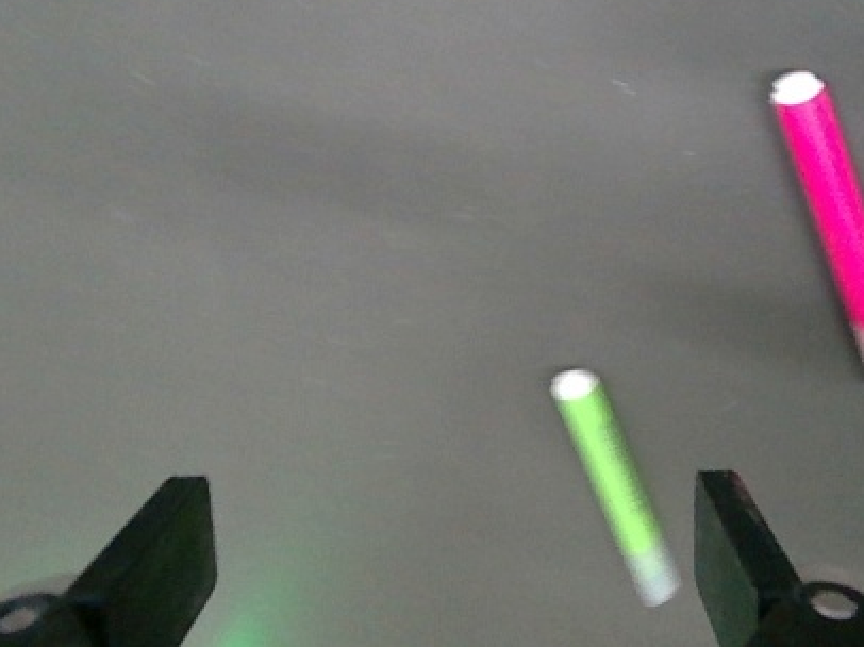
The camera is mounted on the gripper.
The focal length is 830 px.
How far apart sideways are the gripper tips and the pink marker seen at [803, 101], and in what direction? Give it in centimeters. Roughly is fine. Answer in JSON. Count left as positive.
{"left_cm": -10}
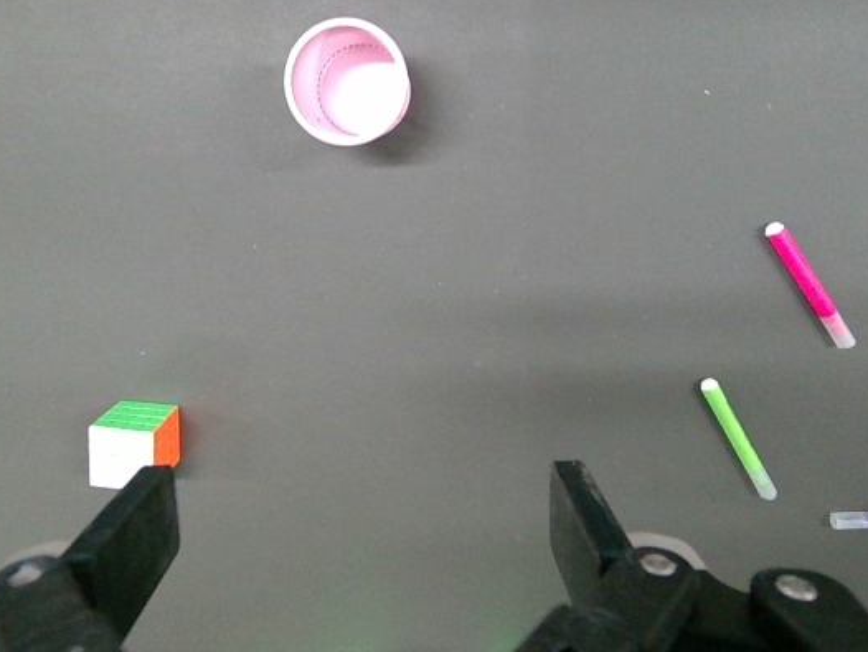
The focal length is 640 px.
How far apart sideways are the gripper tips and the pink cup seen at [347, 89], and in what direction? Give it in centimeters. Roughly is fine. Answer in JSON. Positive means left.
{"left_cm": 4}
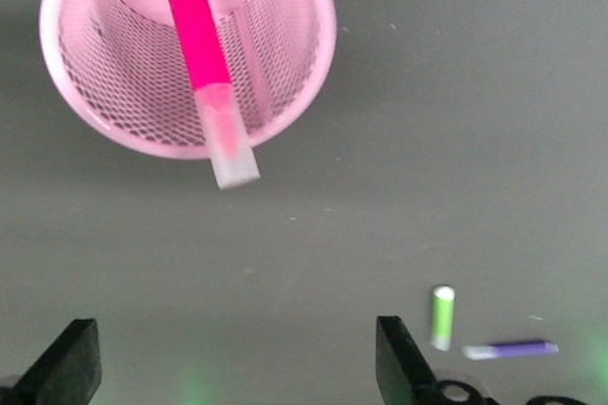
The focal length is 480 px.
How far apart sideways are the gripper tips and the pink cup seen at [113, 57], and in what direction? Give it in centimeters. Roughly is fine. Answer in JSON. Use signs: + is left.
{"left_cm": 5}
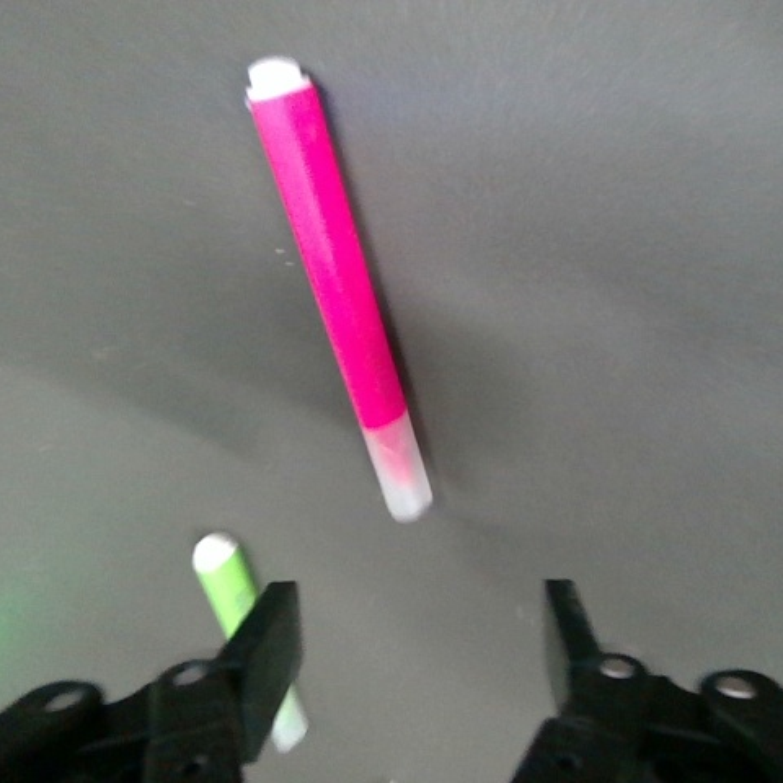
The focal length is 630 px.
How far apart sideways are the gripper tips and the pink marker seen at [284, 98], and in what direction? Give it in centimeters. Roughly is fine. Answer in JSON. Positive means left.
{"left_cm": 3}
